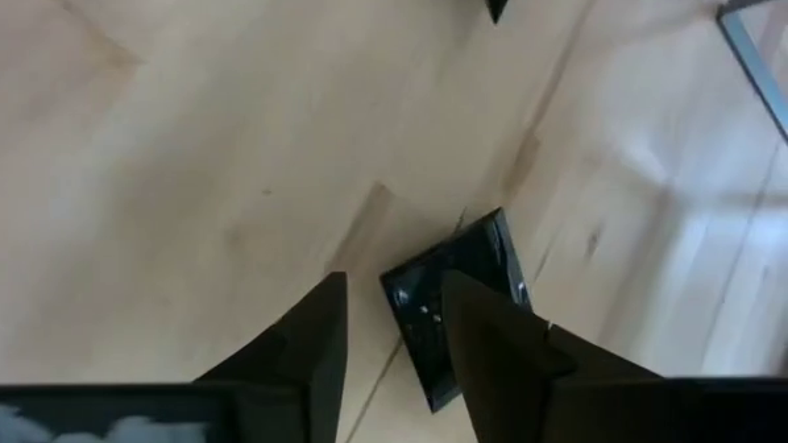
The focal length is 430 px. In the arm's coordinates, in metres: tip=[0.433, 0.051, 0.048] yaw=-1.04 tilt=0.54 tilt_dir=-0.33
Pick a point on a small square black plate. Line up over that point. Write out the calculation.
Small square black plate: pixel (476, 252)
Where the gripper would land: (329, 271)
Offset right in the picture ≈ 0.059 m
Offset up in the picture ≈ 0.006 m
Picture right, in the arm's axes = (cos(yaw), sin(yaw)) = (cos(-1.04), sin(-1.04)) = (0.506, -0.862)
Picture up, in the arm's axes = (-sin(yaw), cos(yaw)) = (0.862, 0.506)
Move = offset right × picture right + offset up × picture up = 0.059 × (0.506, -0.862) + 0.006 × (0.862, 0.506) = (0.035, -0.048) m
Target = tip + move = (0.433, 0.051) + (0.035, -0.048) = (0.468, 0.003) m
Length of the move = √(0.035² + (-0.048)²) = 0.059 m
Lined up to begin with (within 0.02 m)? 0.059 ≥ 0.02, so no
